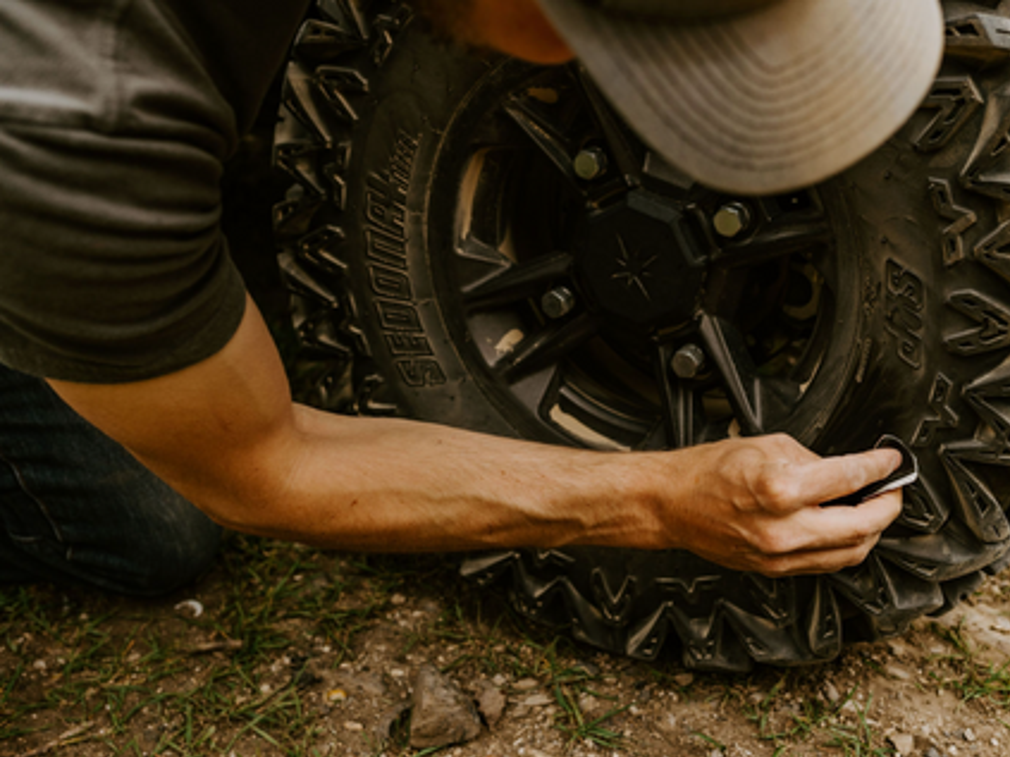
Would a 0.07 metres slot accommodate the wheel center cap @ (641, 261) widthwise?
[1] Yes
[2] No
2
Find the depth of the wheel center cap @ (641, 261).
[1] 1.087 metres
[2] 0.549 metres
1
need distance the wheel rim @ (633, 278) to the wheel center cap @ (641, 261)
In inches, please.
0.6 inches
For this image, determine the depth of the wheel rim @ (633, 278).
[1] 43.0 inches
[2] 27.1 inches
1
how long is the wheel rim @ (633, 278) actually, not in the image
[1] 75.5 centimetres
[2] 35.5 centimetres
2
